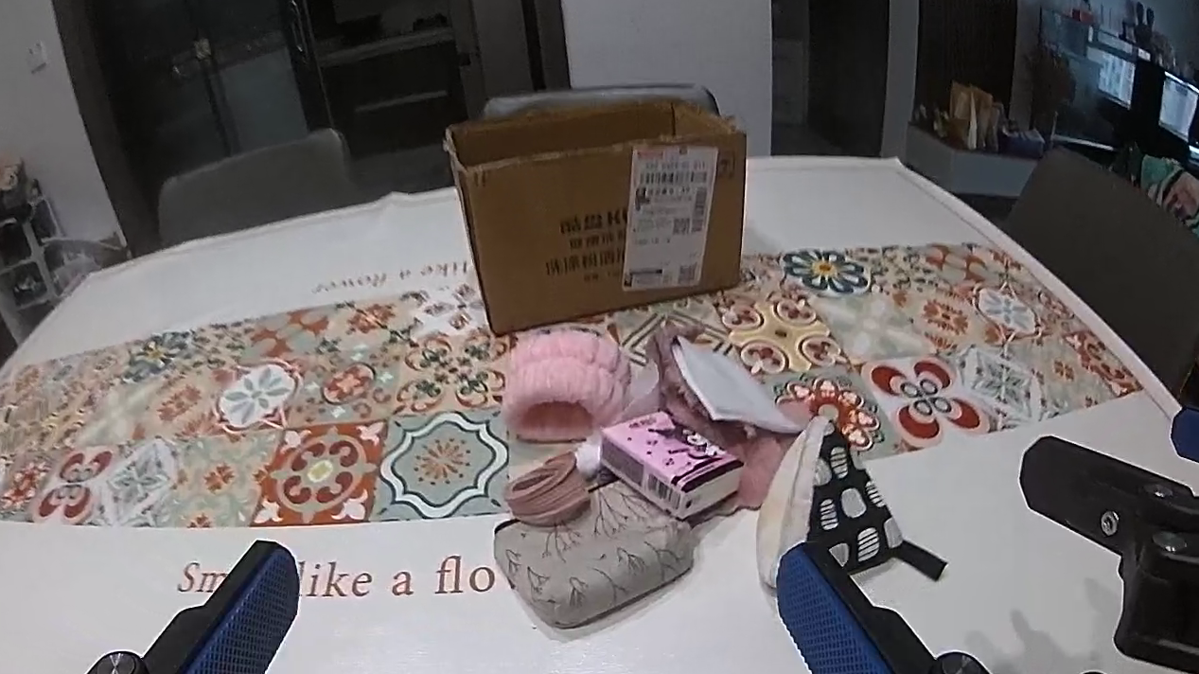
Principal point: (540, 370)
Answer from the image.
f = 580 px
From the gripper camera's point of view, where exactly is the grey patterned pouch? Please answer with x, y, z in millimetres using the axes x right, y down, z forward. [23, 93, 280]
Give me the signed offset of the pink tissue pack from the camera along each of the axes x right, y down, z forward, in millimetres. [73, 46, 307]
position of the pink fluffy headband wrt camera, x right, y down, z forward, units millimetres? [19, 0, 350]
